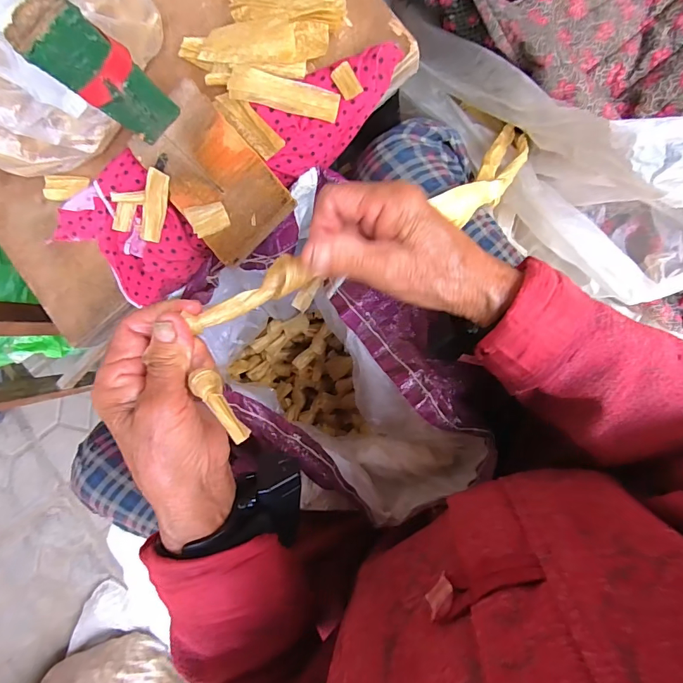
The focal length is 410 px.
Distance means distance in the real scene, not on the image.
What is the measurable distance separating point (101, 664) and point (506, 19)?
1283 mm

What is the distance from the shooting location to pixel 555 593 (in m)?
0.174

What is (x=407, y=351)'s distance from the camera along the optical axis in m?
0.339

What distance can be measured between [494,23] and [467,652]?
567 mm

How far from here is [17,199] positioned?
0.381 metres

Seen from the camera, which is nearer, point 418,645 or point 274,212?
point 418,645

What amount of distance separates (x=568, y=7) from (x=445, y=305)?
21.80 inches

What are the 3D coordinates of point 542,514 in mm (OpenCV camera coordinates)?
(107, 92, 219)

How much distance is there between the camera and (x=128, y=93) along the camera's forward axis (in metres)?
0.288

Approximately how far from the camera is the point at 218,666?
25.8cm

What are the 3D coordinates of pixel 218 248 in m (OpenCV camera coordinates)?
(-0.100, -0.076, 0.335)

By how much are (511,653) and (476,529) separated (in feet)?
0.221

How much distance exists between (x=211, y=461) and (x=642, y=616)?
21.6cm

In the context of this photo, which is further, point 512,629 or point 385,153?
point 385,153

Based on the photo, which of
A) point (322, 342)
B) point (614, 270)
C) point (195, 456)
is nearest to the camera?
point (195, 456)

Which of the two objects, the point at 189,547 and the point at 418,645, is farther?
the point at 189,547

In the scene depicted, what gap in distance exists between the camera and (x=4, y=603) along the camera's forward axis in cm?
94.8

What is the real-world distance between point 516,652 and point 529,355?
0.477ft

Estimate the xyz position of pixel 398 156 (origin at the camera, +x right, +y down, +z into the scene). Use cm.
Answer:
(4.6, -15.0, 33.3)

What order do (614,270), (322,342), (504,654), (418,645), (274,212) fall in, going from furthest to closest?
(614,270) → (322,342) → (274,212) → (418,645) → (504,654)

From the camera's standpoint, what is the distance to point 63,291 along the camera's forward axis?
1.252 ft

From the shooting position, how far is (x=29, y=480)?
944 mm

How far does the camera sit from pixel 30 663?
94.7 centimetres
